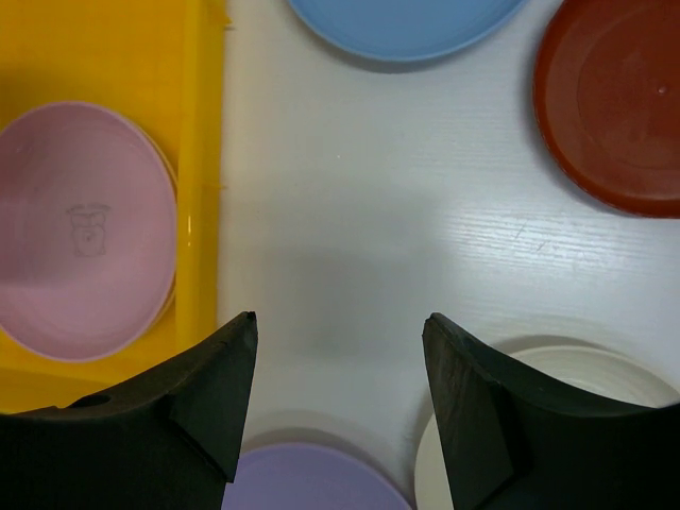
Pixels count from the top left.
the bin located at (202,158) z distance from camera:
28.4 centimeters.
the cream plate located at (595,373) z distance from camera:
27.9 centimeters.
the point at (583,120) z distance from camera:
27.5 centimeters.
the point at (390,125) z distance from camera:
30.3 centimeters.
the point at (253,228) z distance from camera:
32.7 centimeters.
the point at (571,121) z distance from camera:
27.5 centimeters.
